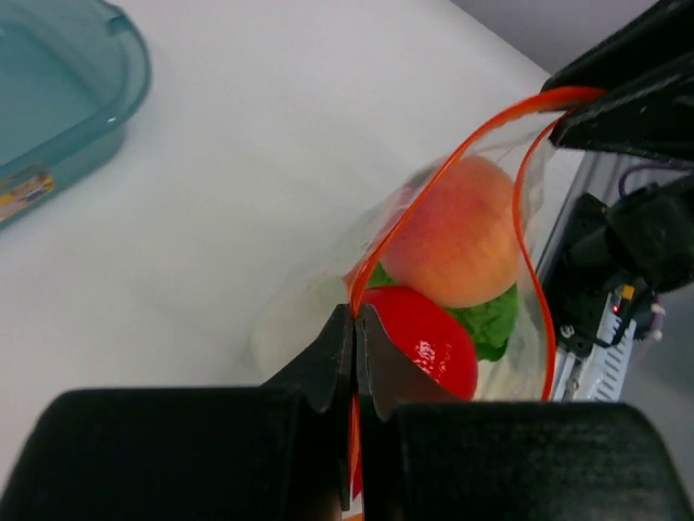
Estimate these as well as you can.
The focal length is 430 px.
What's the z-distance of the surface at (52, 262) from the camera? Looks like 13 in.
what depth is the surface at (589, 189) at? The camera is 21 in from the surface at (589, 189).
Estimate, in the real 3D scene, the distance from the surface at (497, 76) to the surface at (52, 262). It's about 21 in.
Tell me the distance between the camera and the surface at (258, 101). About 17 in.
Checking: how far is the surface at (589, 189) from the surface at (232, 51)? Estimated: 18 in.
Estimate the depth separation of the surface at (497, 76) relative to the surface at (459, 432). 20 in, approximately.
